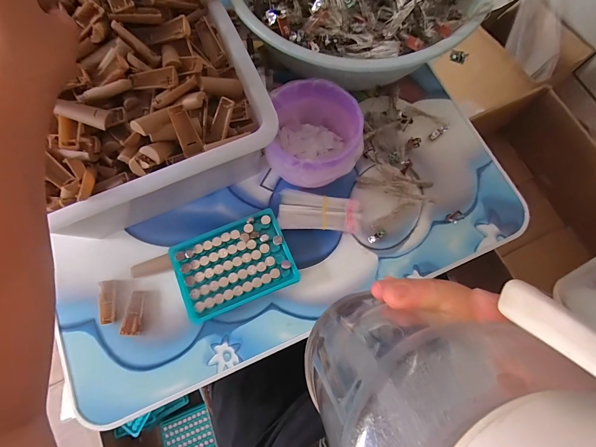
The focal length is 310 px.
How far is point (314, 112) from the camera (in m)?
0.335
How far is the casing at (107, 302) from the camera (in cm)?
36.2
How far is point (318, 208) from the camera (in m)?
0.380
